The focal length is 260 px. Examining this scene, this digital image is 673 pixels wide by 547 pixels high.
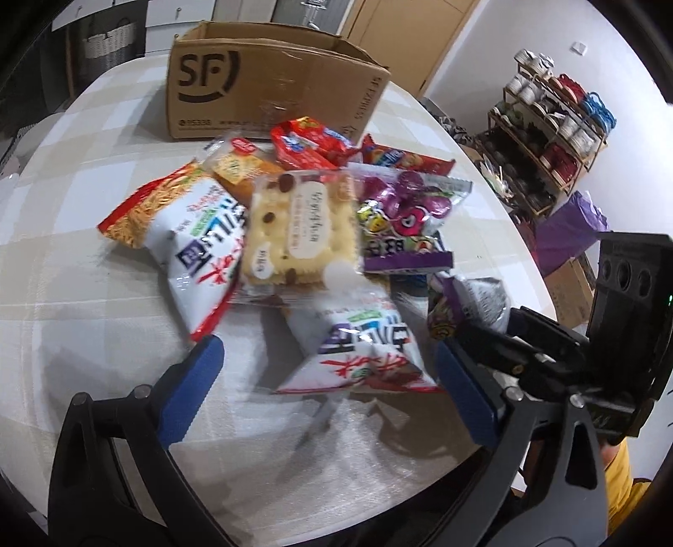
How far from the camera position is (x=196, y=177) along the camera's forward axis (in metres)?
0.144

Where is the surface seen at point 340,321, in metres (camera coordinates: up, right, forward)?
(-0.028, 0.004, 0.122)

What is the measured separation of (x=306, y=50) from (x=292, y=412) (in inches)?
11.31

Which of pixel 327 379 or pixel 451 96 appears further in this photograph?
pixel 451 96

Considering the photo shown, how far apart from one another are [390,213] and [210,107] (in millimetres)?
213

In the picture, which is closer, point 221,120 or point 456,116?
point 221,120

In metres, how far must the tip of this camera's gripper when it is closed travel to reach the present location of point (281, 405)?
0.056

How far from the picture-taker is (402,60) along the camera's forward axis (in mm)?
1773

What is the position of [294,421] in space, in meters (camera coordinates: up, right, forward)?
(-0.092, -0.022, 0.127)

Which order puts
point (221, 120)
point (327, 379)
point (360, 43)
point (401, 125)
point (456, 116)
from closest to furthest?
point (327, 379) → point (221, 120) → point (401, 125) → point (360, 43) → point (456, 116)

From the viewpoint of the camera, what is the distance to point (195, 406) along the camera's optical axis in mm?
73

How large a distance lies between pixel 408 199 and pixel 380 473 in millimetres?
175

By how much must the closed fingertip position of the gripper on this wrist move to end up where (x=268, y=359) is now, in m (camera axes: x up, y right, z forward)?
(-0.022, -0.038, 0.011)

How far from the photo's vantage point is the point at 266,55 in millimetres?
173

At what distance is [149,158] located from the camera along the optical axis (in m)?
0.193

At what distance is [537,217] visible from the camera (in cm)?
120.6

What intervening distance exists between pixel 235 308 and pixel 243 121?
0.199 meters

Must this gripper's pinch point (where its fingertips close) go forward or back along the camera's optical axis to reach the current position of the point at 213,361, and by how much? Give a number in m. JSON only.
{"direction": "back", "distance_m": 0.037}

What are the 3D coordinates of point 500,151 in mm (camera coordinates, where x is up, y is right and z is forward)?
(812, 1221, 1458)

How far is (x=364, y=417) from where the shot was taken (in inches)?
5.47

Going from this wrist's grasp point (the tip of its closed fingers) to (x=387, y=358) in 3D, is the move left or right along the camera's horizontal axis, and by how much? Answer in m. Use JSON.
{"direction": "right", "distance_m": 0.027}

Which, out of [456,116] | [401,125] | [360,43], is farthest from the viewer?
[456,116]

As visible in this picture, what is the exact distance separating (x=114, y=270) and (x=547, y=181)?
195.3 cm

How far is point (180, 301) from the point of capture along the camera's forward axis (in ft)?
0.393

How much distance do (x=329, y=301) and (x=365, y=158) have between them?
0.394 ft

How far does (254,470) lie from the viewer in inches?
4.11

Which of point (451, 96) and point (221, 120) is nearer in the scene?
point (221, 120)
